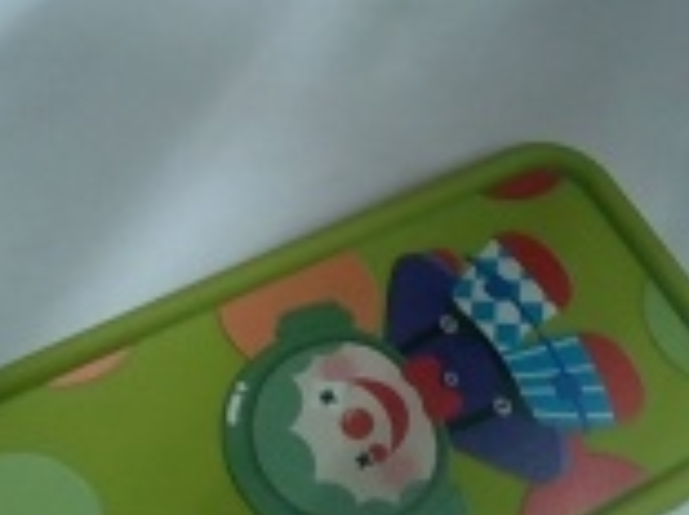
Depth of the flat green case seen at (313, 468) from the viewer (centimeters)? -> About 16.2 centimetres.
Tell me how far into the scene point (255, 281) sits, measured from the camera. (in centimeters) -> The depth is 17.8 centimetres.
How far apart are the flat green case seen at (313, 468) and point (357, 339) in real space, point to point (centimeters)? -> Roughly 2.6 centimetres in a straight line.
